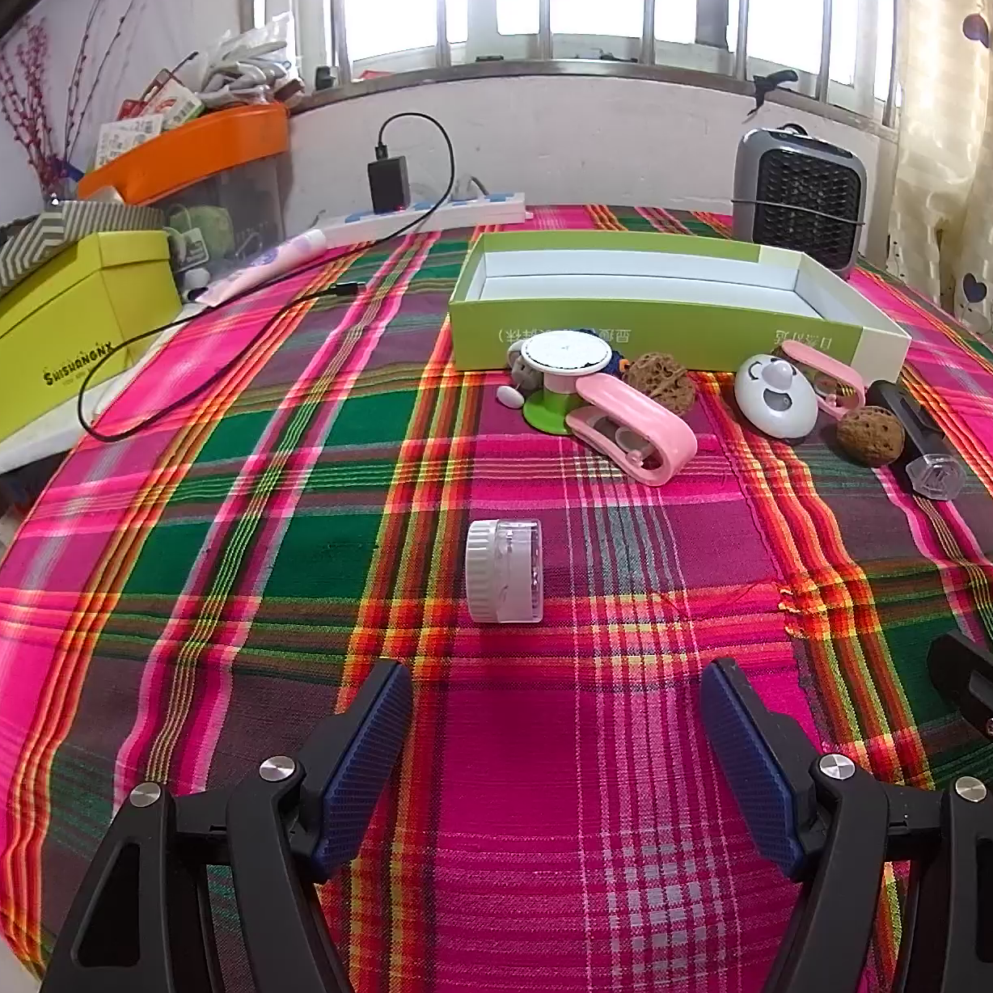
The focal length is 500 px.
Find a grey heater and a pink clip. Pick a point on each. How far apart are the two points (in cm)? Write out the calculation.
Grey heater: at (797, 191), depth ≈ 29.7 cm
Pink clip: at (635, 432), depth ≈ 16.9 cm
Offset in the image plane ≈ 29.7 cm
Depth offset = 29.7 - 16.9 = 12.8 cm
Distance = √(offset in the image plane² + depth offset²) = √(29.7² + 12.8²) = 32.3 cm
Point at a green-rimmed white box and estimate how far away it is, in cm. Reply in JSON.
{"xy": [694, 307], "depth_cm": 20.0}
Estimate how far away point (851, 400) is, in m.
0.198
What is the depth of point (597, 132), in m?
0.513
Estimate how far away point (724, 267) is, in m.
0.312
